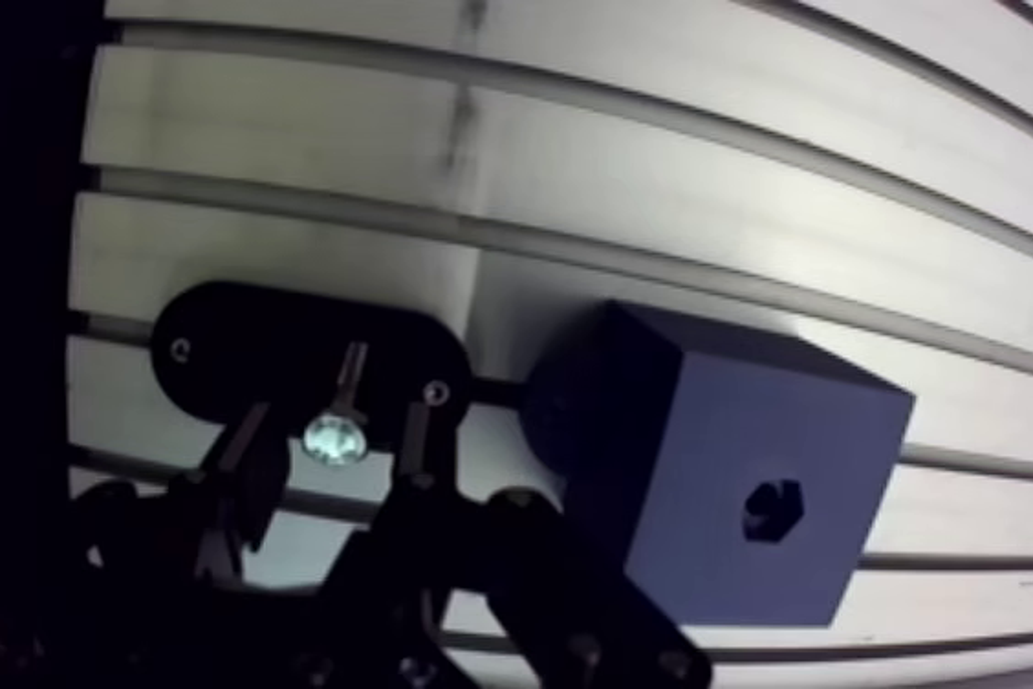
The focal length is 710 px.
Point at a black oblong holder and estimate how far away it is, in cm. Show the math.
Position in the image: (251, 343)
Edge pixels: (153, 340), (469, 393)
Size in the image = sqrt((469 - 153)^2 + (393 - 340)^2) = 320 px
True size ≈ 10.2 cm
Depth = focal length * true size / size in the image = 710 * 10.2 / 320 = 22.6 cm
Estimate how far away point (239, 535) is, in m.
0.139
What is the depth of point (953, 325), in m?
0.233
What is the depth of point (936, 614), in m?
0.271
